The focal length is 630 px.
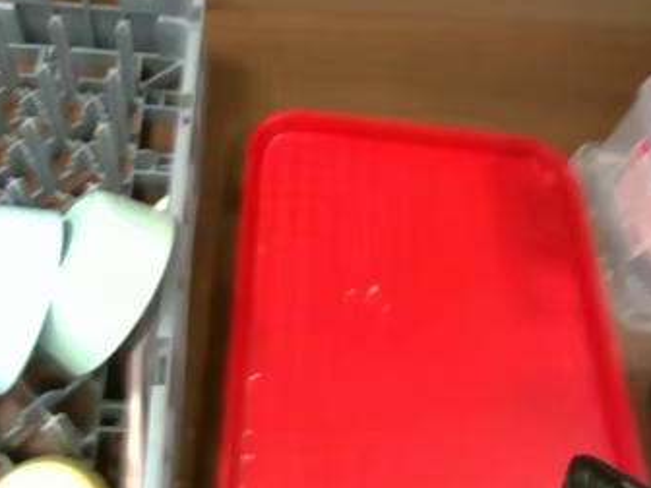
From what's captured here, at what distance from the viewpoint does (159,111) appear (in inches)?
21.25

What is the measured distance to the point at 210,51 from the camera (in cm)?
60.9

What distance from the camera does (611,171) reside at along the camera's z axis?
57.2 centimetres

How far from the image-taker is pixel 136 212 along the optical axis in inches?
14.47

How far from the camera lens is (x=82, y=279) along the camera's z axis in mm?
334

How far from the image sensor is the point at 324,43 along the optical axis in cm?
63.9

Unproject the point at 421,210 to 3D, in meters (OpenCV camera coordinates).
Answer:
(0.080, -0.029, 0.551)

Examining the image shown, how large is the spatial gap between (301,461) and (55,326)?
0.192 meters

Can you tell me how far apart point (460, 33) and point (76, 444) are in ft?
1.787

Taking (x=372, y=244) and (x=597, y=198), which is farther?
(x=597, y=198)

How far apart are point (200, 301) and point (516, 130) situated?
0.347 meters

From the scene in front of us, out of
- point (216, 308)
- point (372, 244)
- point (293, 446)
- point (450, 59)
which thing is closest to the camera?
point (293, 446)

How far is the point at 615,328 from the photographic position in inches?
20.65

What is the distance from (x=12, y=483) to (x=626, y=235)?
1.608 feet

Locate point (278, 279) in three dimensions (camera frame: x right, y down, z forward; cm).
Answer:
(-3.8, 2.8, 49.3)

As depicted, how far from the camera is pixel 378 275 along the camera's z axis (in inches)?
20.09

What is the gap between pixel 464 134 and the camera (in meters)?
0.587

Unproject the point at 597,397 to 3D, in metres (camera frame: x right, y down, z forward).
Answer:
(0.204, 0.117, 0.494)

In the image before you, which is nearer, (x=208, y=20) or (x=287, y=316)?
(x=287, y=316)

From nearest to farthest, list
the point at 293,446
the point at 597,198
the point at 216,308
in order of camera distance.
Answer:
the point at 293,446
the point at 216,308
the point at 597,198

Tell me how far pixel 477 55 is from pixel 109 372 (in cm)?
48.1

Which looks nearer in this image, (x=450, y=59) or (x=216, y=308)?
(x=216, y=308)

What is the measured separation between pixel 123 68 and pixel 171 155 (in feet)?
0.290
